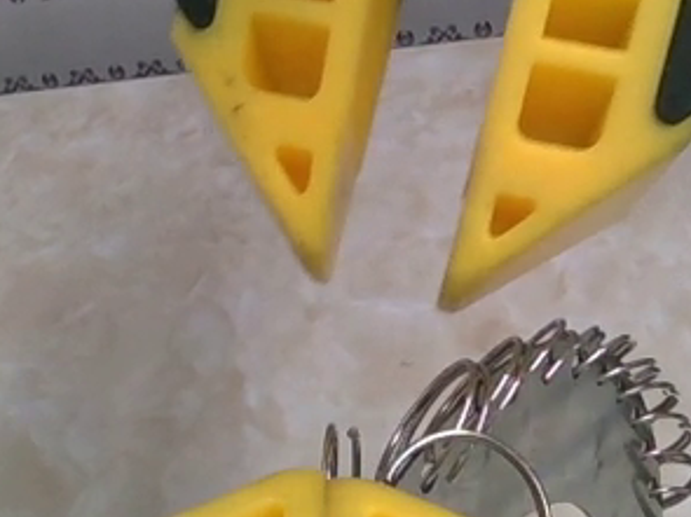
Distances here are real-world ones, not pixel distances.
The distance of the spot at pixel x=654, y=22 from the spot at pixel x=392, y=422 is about 0.297 meters.
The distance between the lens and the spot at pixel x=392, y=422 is 0.392 meters.
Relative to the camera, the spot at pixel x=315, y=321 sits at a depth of 0.443 meters.
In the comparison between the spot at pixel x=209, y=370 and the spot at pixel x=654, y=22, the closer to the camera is the spot at pixel x=654, y=22.
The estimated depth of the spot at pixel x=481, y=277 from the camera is 0.119 meters.
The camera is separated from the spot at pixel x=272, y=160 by 0.120 meters.
